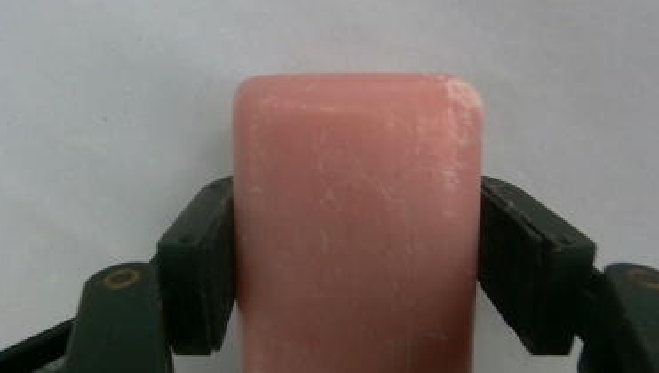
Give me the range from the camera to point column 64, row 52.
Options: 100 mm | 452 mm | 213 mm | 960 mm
100 mm

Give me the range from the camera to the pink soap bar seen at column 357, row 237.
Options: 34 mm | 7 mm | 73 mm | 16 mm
73 mm

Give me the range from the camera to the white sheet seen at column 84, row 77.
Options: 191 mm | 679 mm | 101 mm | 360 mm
101 mm

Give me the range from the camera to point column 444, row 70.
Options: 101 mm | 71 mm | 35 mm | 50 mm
101 mm

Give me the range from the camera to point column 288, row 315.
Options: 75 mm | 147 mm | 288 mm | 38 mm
75 mm

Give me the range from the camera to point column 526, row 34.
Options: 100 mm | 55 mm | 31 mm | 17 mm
100 mm

